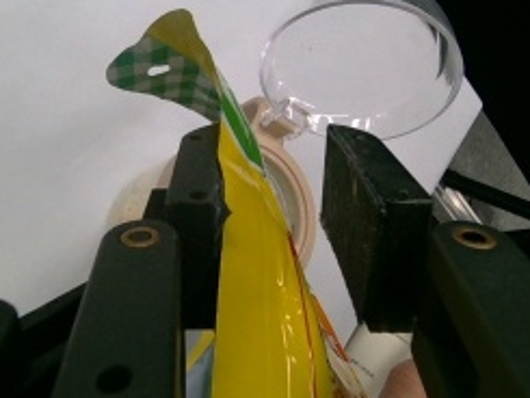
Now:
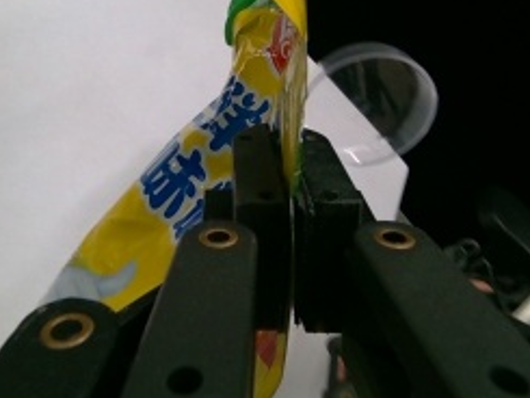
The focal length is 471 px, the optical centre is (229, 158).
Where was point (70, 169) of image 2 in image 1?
[12, 104]
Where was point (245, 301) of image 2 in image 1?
on the gripper
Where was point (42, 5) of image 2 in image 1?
out of view
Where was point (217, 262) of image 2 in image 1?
on the gripper
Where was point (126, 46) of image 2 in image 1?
out of view
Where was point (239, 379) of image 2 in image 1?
on the gripper
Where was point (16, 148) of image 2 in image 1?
out of view
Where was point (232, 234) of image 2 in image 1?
on the gripper
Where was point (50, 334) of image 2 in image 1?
on the gripper
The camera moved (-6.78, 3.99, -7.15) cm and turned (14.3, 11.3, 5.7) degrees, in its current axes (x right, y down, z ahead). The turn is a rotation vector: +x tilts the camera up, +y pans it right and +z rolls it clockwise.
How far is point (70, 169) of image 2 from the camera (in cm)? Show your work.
Same point in image 1: (12, 104)
Lens distortion: small
With the camera's turn undone = (12, 104) rotated by (-14.3, -11.3, -5.7) degrees = (-115, 253)
Parallax in x = -115 - 70 = -185 px
Pixels from centre = -115 - 229 = -344 px
Depth = (focal length · move right - pixels from centre · move ahead) / parallax = (471 · (-6.78) - (-344) · (-7.15)) / (-185) = (-3193.38 - 2459.6) / (-185) = -5652.98 / (-185) = 30.6 cm
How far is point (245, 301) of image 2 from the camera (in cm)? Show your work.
Same point in image 1: it moves with the camera, so can't triangulate
Depth by eye ≈ 6.1 cm
